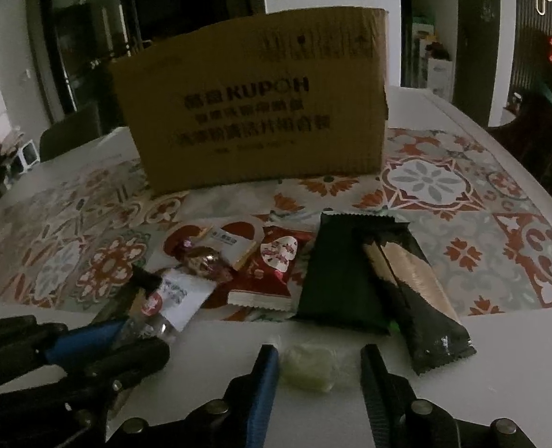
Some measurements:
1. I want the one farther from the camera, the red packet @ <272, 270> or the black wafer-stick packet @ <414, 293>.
The red packet
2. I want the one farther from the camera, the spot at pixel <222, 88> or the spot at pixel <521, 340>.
The spot at pixel <222, 88>
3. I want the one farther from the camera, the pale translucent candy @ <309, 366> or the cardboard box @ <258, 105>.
The cardboard box
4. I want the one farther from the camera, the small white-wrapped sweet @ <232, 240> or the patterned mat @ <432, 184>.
The patterned mat
